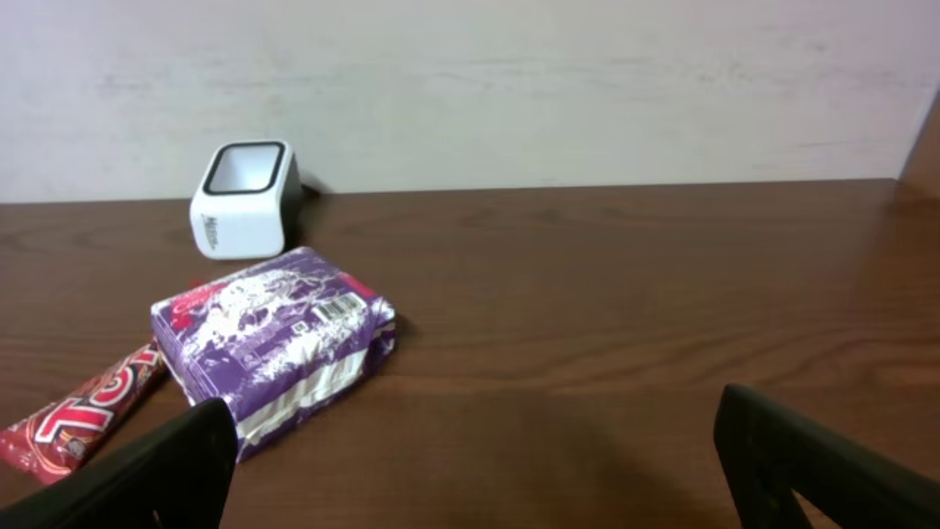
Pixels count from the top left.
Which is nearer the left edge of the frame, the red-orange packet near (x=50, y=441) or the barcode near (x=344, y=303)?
the red-orange packet

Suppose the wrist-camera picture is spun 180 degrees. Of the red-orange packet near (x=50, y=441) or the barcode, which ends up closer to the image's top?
the red-orange packet

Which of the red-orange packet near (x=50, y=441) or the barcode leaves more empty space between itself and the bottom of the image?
the barcode

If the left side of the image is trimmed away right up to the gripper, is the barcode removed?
yes

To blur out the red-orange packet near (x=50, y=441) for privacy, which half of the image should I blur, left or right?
left

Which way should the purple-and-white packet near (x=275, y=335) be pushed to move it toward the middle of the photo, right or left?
right

